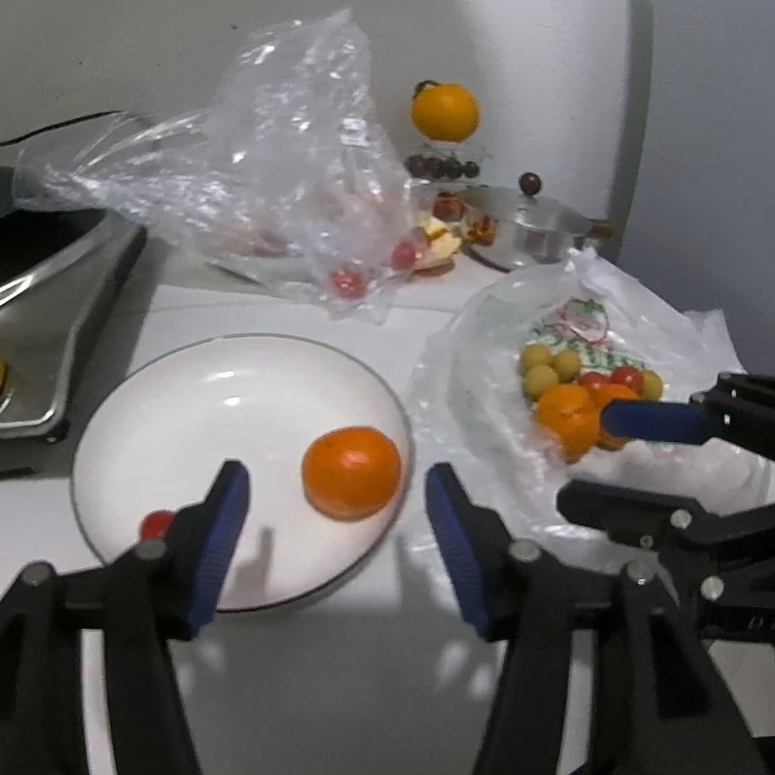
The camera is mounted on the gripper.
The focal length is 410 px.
In the image, does the steel pot lid appear up or down from the orange at (x=352, y=463)?
Answer: up
For a robot that picked up the steel pot lid, which way would it carry it to reach the white plate at (x=217, y=420), left or right in the frame?
Answer: left
Compared with 0.1 m, is the orange at (x=352, y=463) narrower? (yes/no)
Answer: yes
